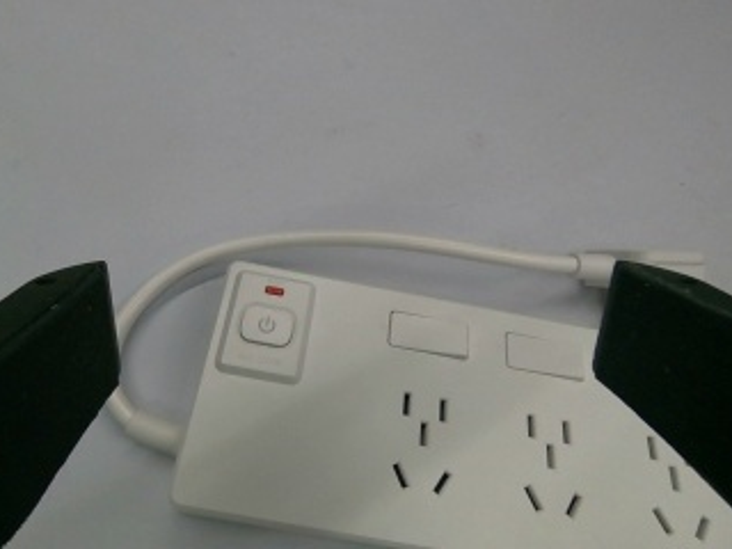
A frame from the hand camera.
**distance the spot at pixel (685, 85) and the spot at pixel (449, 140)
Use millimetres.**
~172 mm

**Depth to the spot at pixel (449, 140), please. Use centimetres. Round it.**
~26 cm

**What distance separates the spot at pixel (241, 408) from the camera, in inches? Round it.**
~6 in

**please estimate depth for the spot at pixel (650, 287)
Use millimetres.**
~87 mm

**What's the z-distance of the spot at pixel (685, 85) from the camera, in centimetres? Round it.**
~32 cm

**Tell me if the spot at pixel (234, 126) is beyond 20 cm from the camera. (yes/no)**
yes

